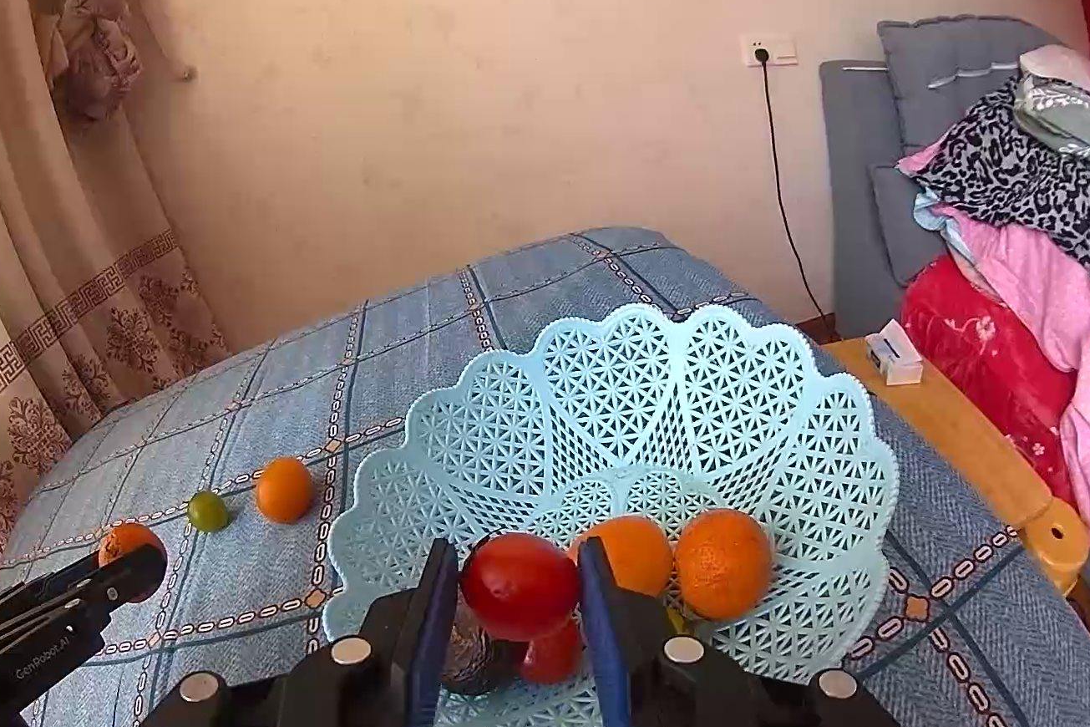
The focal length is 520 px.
Q1. Quick check: the red fruit located at 519,581 wider than 10 mm?
A1. yes

Q2. Determine whether the basket or the red fruit located at 519,581 is closer to the camera.
A2. the red fruit

Q3. Along the viewing direction, how far away is the orange located at 723,555?
A3. 155 mm

Q4. How far away from the viewer does the green fruit located at 209,513 sit?
A4. 299 mm

